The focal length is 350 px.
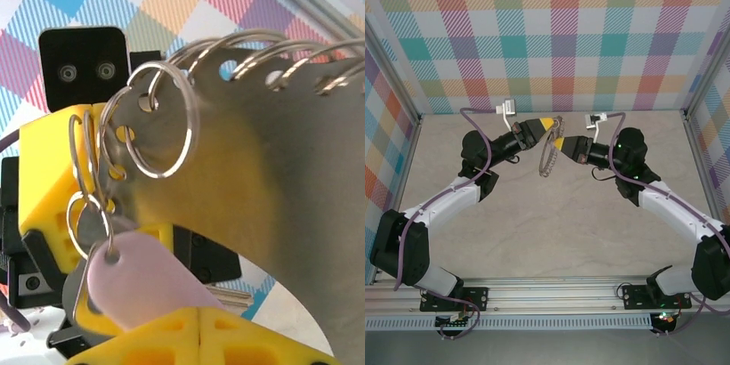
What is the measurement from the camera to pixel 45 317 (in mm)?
301

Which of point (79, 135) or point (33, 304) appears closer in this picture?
point (79, 135)

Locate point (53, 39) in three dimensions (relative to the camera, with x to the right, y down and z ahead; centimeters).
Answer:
(-6.0, -6.7, 16.7)

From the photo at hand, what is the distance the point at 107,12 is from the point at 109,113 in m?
0.659

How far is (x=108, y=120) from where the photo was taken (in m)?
0.093

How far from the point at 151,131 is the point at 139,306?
0.158ft

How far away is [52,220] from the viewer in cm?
9.3

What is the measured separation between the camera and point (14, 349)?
0.288 m

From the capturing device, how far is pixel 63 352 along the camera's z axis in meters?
0.261

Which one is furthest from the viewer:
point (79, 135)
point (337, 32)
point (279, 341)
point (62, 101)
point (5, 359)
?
point (337, 32)

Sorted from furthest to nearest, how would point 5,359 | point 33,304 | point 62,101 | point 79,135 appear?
point 5,359 > point 62,101 > point 33,304 > point 79,135

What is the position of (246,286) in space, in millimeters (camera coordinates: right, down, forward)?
(141, 229, 761)

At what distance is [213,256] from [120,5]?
0.645 m

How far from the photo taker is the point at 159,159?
0.338 feet

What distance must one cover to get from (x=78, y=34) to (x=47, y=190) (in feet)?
0.360

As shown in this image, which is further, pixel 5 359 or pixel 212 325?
pixel 5 359

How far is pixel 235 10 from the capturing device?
2.283ft

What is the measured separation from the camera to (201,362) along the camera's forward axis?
6.2 cm

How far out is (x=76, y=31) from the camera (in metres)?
0.168

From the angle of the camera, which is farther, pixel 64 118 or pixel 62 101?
pixel 62 101

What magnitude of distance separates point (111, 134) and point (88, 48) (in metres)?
0.095

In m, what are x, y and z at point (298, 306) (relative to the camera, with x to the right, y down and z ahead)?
(0.202, 0.216, 0.594)
